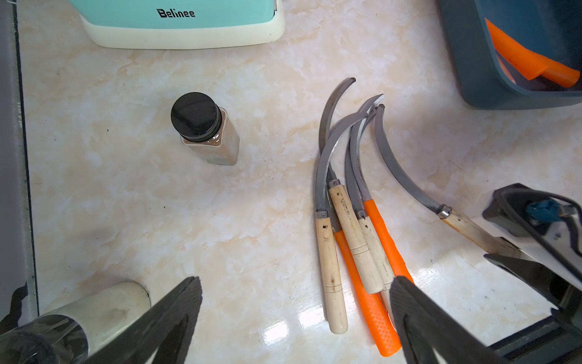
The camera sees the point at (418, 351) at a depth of 7.9 cm.
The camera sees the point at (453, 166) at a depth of 31.4 cm.
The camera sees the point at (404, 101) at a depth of 32.7 cm.
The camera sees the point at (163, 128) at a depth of 28.4 cm.
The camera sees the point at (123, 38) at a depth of 27.5 cm.
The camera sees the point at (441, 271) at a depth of 28.3 cm.
